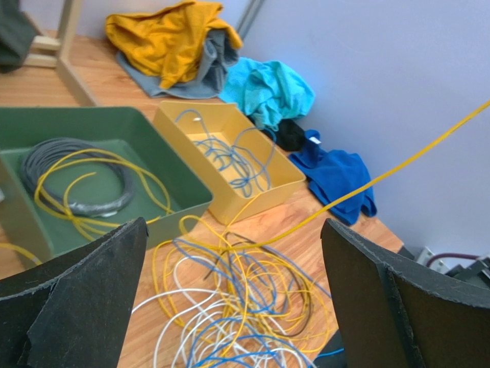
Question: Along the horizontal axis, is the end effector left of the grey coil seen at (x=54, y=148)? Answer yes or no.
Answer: No

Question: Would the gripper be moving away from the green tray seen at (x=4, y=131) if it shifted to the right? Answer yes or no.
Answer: Yes

